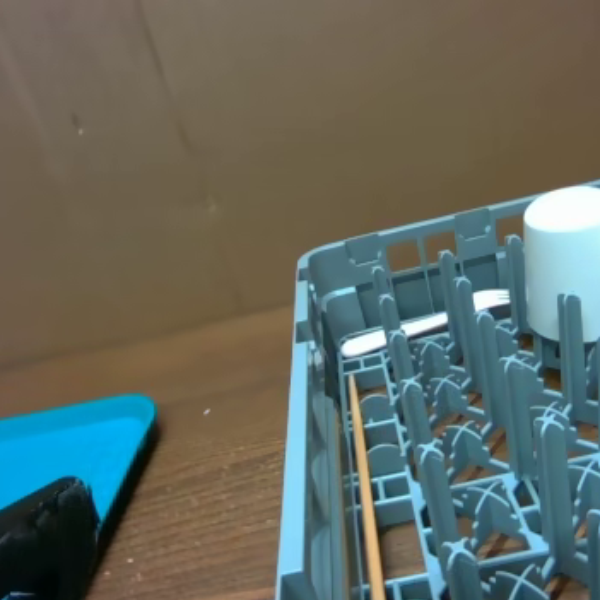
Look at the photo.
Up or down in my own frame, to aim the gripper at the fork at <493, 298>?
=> down
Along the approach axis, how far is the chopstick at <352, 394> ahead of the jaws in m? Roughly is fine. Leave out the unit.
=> 0.28
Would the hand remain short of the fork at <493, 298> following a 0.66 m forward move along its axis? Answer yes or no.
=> No
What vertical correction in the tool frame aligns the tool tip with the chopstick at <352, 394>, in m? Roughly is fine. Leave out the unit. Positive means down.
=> 0.16
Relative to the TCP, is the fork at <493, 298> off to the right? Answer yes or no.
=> Yes
